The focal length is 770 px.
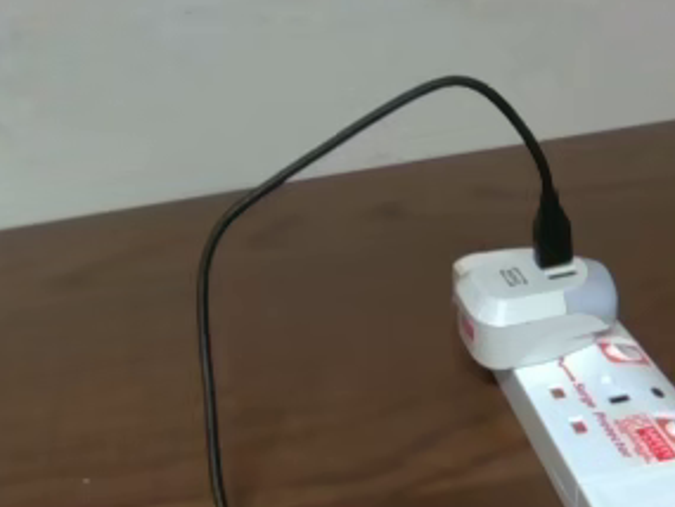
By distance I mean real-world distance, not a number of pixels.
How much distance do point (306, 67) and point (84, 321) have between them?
252 millimetres

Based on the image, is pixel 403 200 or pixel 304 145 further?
pixel 304 145

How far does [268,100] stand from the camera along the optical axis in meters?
0.591

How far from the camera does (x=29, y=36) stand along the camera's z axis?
1.788 ft

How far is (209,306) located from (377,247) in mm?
115

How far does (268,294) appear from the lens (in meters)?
0.466

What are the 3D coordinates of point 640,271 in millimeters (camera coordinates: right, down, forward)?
(178, 11, 454)

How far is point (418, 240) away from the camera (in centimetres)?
50.2

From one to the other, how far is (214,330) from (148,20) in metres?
0.246

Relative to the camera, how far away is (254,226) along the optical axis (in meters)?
0.552

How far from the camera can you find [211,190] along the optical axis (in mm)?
617

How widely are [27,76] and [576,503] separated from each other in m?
0.470

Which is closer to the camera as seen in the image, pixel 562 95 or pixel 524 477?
pixel 524 477

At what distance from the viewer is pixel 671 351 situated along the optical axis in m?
0.384

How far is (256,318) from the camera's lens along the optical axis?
0.447 meters

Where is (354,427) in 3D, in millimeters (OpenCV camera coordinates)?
(8, 81, 354)

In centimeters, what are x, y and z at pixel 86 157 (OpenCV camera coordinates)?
(-19.3, -7.3, 59.0)

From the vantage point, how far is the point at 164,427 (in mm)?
370

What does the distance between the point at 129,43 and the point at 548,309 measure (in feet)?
1.211

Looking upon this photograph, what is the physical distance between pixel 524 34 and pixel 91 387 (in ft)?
1.355

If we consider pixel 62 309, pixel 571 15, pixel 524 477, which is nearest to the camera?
pixel 524 477

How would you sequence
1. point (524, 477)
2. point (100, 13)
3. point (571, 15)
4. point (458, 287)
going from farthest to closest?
point (571, 15), point (100, 13), point (458, 287), point (524, 477)

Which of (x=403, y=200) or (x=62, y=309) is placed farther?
(x=403, y=200)
